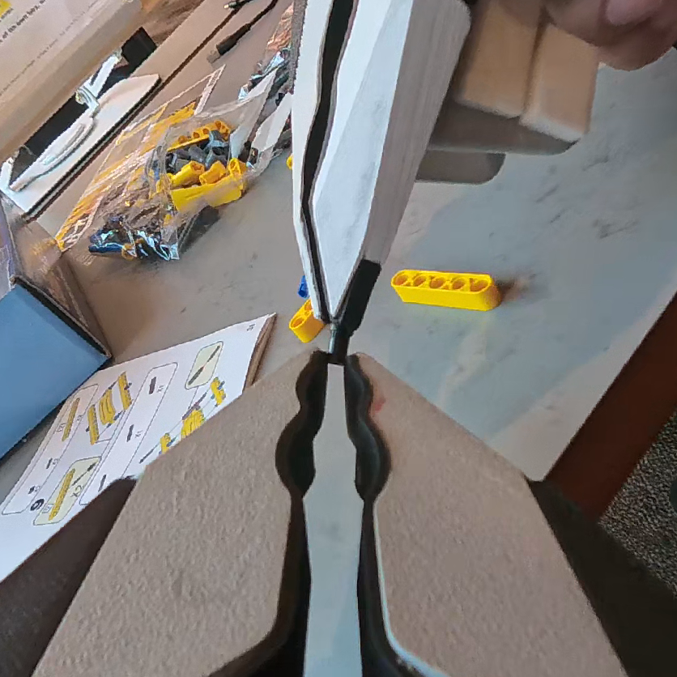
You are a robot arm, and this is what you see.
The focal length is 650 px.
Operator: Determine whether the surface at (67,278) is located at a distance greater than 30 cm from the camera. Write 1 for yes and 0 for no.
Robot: 1
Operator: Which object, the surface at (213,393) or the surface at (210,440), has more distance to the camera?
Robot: The surface at (213,393)
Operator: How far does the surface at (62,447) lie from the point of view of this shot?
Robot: About 28.6 cm
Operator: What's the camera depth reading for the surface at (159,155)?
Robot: About 41.2 cm
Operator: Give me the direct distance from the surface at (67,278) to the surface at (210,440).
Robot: About 32.6 cm
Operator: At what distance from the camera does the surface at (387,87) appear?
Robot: About 13.0 cm
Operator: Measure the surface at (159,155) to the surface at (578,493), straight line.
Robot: About 33.8 cm
